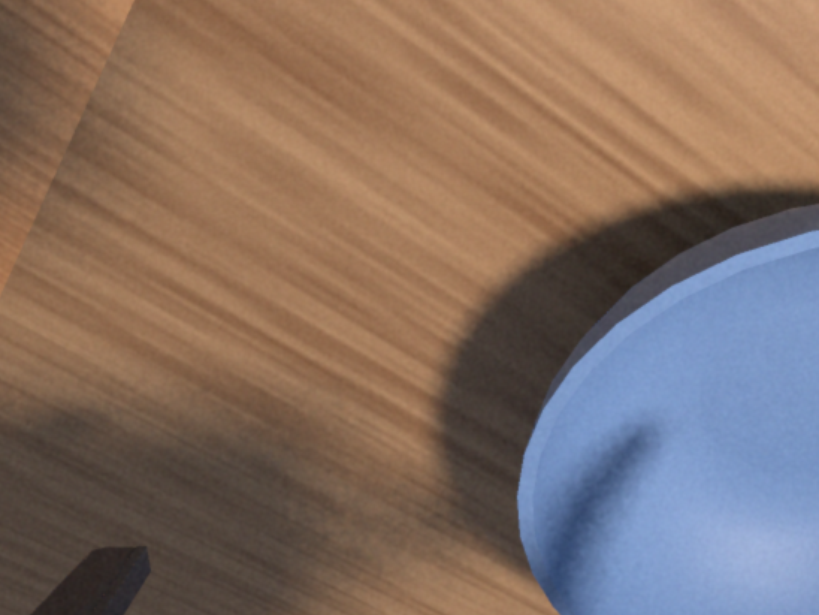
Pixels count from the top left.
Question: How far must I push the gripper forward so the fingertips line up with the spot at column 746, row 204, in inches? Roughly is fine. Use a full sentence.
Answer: Depth-wise, along the approach, the spot at column 746, row 204 lies in front of the fingers by 3 inches.

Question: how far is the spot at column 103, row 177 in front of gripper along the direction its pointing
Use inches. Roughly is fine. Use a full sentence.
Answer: The remaining forward travel before the fingers are even with the spot at column 103, row 177 is 3 inches.

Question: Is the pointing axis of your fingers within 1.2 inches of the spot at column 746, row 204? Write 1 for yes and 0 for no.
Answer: 0

